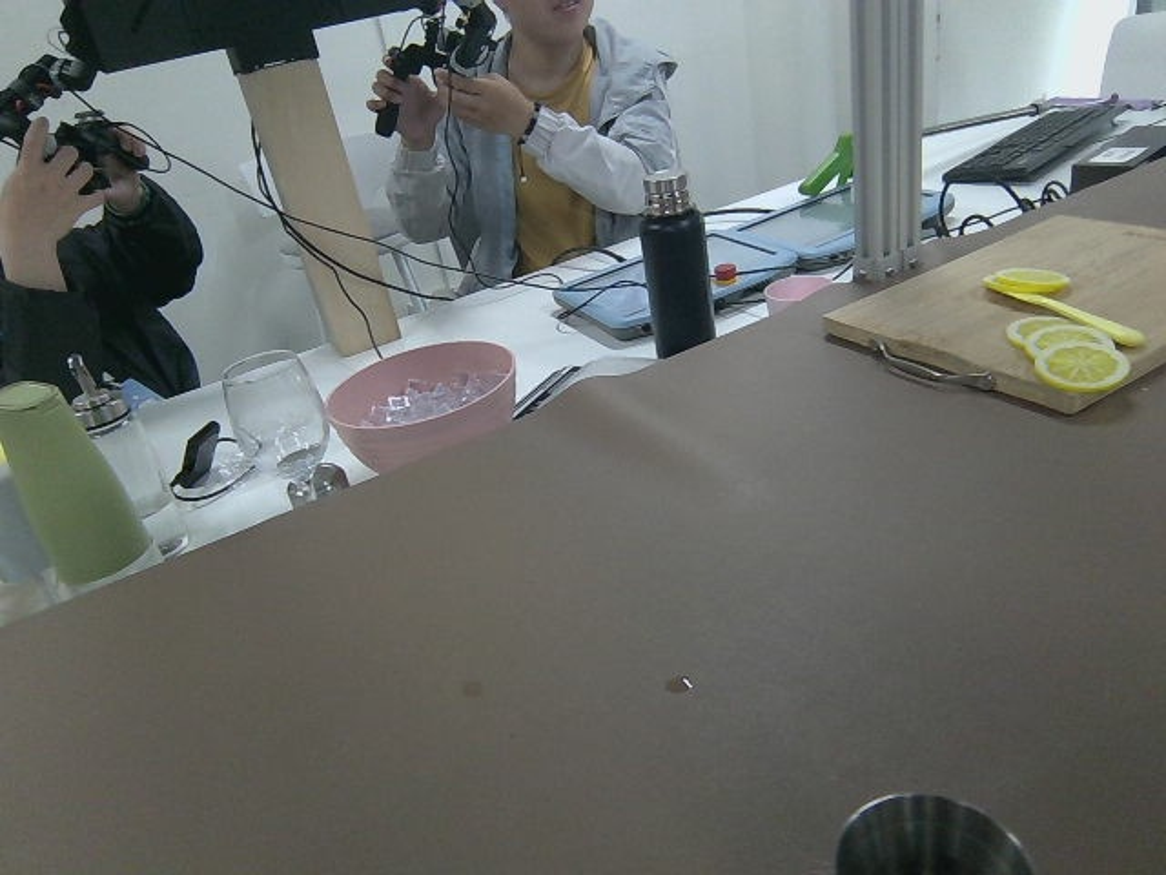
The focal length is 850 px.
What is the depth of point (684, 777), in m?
0.380
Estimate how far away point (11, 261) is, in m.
1.001
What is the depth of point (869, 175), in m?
0.789
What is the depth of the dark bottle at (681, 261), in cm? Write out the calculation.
True size ≈ 6.6 cm
Edges: (646, 266), (707, 258)
Apparent size = √((707 - 646)² + (266 - 258)²) = 62 px
Depth = focal length · true size / apparent size = 850 · 6.6 / 62 = 90.5 cm
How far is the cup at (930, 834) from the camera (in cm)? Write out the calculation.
True size ≈ 4.1 cm
Edges: (842, 834), (1012, 834)
Apparent size = 1012 - 842 = 170 px
Depth = focal length · true size / apparent size = 850 · 4.1 / 170 = 20.5 cm
